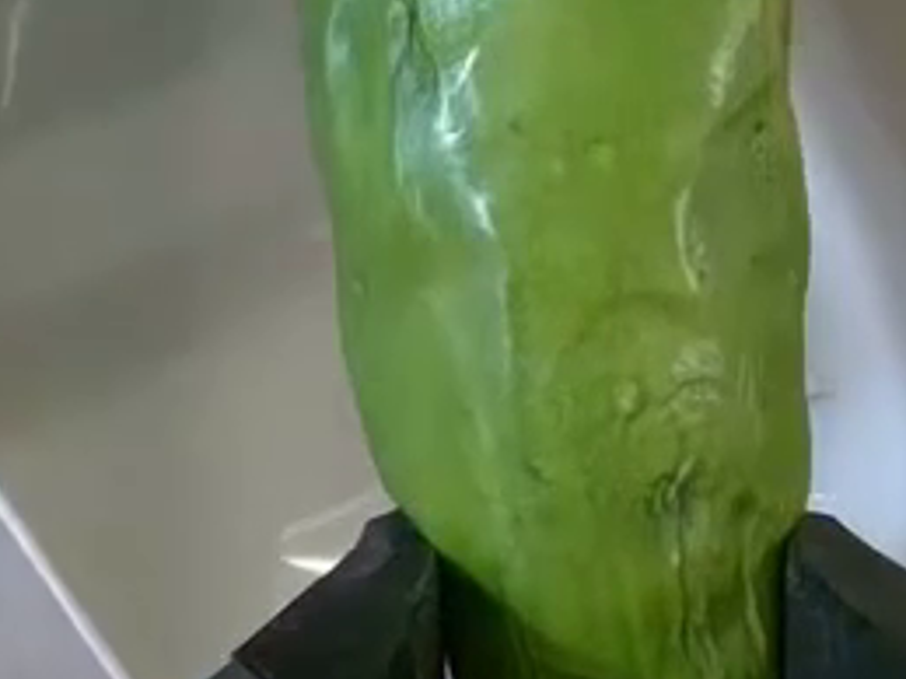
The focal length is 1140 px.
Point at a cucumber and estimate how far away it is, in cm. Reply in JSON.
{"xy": [561, 299], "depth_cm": 8.3}
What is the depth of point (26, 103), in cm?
16.2
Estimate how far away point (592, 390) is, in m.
0.084
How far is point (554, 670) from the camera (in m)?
0.088
